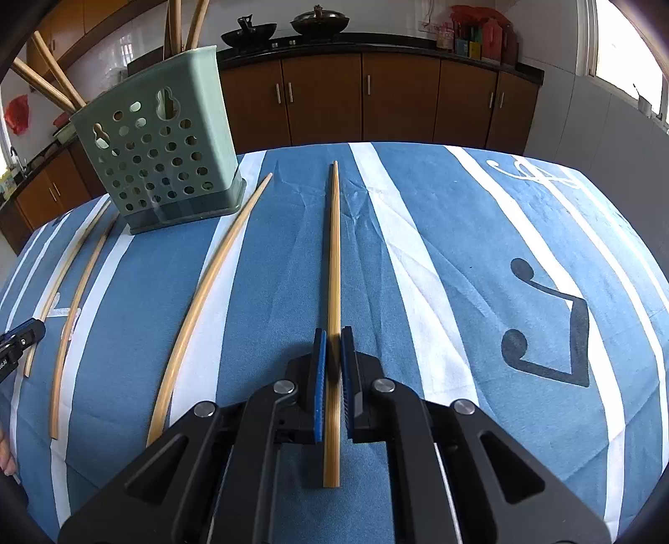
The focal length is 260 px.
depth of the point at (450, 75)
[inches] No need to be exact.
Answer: 38
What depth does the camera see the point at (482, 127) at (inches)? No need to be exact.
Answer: 47
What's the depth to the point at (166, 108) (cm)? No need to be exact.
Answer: 13
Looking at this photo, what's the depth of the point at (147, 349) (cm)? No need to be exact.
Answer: 13
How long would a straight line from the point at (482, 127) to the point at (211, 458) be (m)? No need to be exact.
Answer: 1.73
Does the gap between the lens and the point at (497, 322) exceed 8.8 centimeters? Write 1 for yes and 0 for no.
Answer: 1
